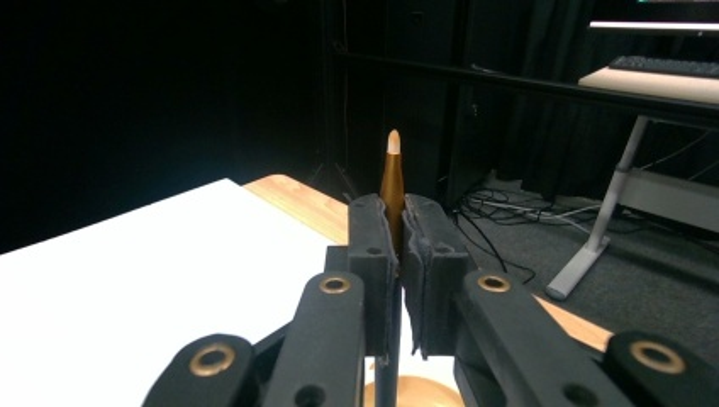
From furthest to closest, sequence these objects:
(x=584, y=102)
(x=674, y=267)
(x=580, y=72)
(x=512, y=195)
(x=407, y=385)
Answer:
1. (x=512, y=195)
2. (x=580, y=72)
3. (x=674, y=267)
4. (x=584, y=102)
5. (x=407, y=385)

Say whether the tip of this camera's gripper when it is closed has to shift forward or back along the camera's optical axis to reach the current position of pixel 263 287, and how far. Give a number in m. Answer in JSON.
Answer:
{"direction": "forward", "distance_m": 0.273}

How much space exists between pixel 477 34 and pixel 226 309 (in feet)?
4.401

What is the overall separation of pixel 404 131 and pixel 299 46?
51.0 cm

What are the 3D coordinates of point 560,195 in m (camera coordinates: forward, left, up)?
(1.917, -1.052, 0.038)

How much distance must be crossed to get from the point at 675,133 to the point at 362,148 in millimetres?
1190

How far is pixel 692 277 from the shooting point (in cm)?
143.6

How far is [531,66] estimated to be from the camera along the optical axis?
5.731ft

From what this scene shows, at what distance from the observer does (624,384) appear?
0.164 feet

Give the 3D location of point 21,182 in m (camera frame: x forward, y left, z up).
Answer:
(0.823, 0.759, 0.047)

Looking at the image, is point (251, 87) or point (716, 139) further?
point (716, 139)

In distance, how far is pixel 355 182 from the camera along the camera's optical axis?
1638 mm

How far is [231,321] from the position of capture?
1.134 feet

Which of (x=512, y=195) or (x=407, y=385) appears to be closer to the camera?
(x=407, y=385)

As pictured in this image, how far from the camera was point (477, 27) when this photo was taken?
52.20 inches

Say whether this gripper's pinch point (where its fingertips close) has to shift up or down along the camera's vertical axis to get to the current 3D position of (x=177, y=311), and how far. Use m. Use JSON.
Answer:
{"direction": "down", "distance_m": 0.098}

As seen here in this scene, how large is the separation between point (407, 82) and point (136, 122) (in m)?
0.909

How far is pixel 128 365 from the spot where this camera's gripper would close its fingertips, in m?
0.304

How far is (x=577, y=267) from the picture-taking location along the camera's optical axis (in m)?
1.425

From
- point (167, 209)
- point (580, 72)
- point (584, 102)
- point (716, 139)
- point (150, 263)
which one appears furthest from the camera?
point (580, 72)

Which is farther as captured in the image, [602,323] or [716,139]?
[716,139]

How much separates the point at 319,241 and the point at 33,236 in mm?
848

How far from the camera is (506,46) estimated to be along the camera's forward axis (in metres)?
1.613

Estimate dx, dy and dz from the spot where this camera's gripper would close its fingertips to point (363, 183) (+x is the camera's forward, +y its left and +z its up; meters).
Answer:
(1.523, -0.013, 0.092)

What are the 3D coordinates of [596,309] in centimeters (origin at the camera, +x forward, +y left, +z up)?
(127.4, -82.6, -37.0)

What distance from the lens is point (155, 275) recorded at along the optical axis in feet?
1.306

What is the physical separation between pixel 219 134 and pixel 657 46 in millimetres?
1681
